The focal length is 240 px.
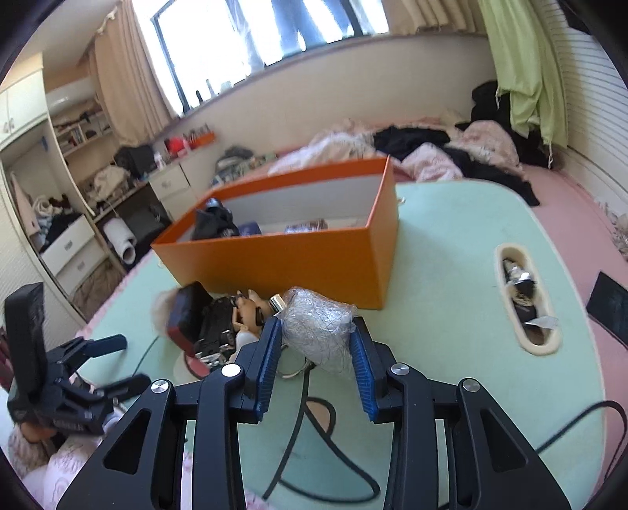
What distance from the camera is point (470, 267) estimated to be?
6.97 inches

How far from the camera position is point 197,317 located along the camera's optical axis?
0.179 metres

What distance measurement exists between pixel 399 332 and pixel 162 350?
23.3 cm

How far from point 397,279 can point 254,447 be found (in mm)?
168

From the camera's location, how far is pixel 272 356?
0.091 m

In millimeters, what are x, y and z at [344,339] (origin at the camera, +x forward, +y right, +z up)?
(109, 13, -35)

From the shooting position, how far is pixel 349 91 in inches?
41.32

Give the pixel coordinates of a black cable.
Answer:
(571, 423)

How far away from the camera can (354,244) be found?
0.139 metres

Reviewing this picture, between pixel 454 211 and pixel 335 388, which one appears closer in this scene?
pixel 335 388

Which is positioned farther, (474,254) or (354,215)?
(354,215)

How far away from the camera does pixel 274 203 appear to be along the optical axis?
0.294m

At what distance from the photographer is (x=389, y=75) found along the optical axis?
92.7cm

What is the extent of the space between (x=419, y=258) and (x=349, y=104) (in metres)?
1.250

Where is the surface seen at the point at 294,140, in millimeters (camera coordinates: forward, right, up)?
(1314, -133, 740)

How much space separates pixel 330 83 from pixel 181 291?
1.320 meters

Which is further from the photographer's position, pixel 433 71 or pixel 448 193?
pixel 433 71

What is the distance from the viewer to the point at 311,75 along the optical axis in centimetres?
102.6
